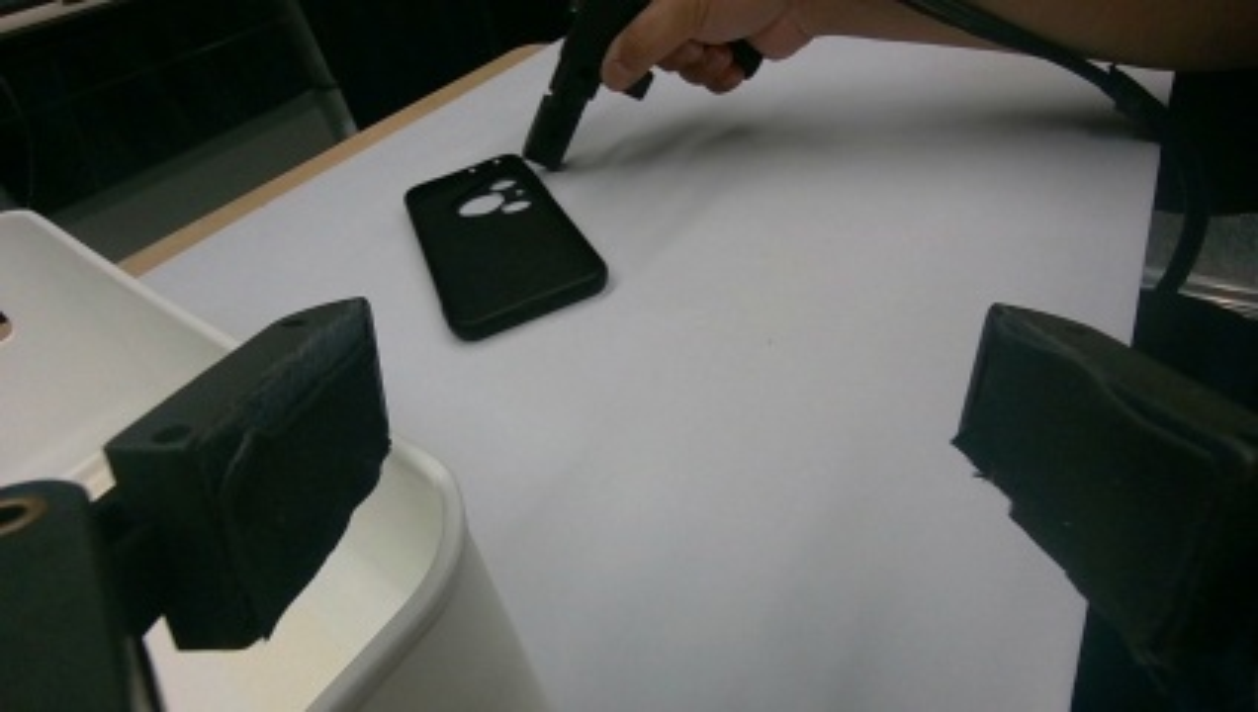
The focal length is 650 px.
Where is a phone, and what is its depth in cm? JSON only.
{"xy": [517, 265], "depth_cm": 33.1}
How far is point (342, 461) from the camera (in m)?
0.08
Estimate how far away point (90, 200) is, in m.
1.45
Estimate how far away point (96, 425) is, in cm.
27.0
